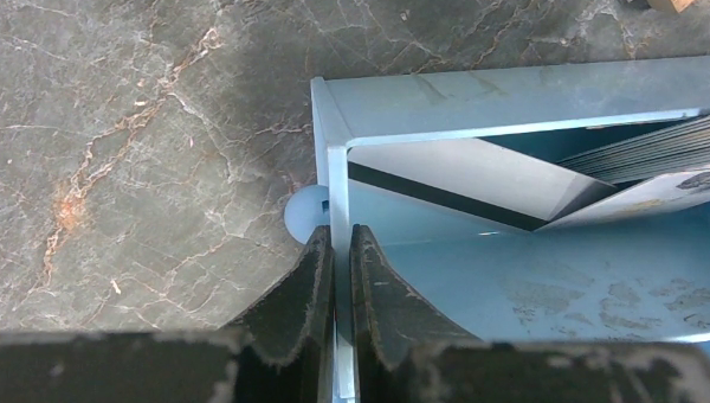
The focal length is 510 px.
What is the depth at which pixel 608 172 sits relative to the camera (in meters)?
0.17

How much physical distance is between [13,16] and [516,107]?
0.16m

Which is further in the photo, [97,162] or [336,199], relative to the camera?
[97,162]

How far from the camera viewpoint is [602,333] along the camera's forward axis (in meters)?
0.16

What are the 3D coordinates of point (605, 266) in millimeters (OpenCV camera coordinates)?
(91, 23, 188)

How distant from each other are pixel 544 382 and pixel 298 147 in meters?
0.17

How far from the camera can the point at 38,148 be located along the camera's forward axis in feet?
0.58

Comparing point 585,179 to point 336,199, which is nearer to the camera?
point 336,199

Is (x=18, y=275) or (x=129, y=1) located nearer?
(x=129, y=1)

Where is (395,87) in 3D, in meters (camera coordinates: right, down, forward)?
(0.013, -0.037, 0.163)

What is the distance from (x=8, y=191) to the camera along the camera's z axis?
0.603ft

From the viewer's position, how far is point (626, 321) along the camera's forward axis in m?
0.16

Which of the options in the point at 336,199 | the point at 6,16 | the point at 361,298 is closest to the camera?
the point at 361,298

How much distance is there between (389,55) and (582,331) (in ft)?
0.36

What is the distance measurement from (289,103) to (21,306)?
0.450 ft

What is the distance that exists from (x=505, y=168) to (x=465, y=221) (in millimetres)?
41

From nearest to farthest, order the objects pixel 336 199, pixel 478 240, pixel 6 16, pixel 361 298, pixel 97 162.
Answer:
pixel 361 298, pixel 336 199, pixel 6 16, pixel 97 162, pixel 478 240

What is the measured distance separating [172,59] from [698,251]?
0.20 metres

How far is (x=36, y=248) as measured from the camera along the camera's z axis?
0.641 ft

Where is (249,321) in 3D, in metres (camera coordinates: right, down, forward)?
(-0.017, 0.019, 0.081)

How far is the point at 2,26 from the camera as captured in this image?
0.521 feet

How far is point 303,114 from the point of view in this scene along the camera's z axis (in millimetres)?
185

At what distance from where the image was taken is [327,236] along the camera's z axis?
131 mm
